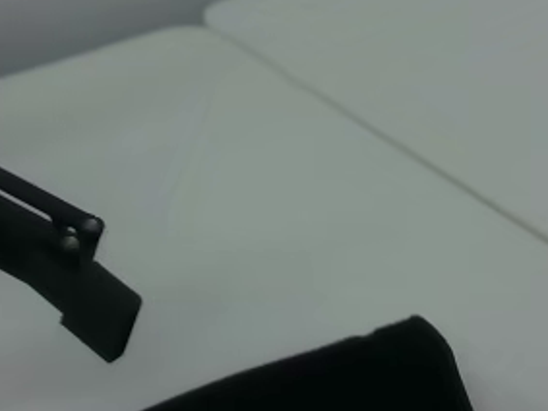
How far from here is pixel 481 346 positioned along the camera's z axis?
492 millimetres

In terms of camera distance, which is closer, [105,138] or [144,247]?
[144,247]

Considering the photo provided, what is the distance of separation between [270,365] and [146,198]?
0.166 metres

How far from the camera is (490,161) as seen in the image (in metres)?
0.617

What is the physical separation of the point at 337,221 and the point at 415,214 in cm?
3.8

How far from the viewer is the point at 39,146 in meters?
0.679

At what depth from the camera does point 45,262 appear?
0.341 meters

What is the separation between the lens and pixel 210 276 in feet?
1.810

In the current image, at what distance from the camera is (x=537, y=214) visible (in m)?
0.571

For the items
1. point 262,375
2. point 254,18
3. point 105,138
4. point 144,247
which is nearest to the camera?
point 262,375

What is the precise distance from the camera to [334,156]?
63.8cm

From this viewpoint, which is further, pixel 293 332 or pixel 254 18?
pixel 254 18

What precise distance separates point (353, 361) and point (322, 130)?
209 millimetres

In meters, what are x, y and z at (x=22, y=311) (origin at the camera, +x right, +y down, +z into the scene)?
(-0.117, 0.049, 0.544)

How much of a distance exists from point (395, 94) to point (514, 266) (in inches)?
7.28

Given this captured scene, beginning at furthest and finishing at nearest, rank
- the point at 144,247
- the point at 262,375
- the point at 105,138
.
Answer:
the point at 105,138, the point at 144,247, the point at 262,375

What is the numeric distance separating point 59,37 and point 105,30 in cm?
3.5

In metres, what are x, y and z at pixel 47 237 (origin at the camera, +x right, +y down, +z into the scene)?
(-0.066, 0.009, 0.339)

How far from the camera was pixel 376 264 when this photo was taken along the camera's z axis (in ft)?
1.799

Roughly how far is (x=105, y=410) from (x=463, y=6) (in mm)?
427

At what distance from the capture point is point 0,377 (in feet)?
1.649

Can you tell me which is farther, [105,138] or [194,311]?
[105,138]

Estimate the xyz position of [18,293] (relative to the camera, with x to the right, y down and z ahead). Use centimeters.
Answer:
(-12.2, 4.2, 55.6)
